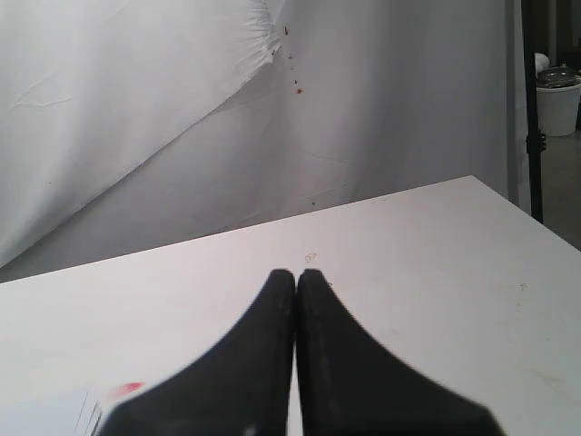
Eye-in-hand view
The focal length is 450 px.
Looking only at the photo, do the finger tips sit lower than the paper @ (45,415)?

no

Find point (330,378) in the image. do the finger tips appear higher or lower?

higher

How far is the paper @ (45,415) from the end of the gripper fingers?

approximately 394 mm

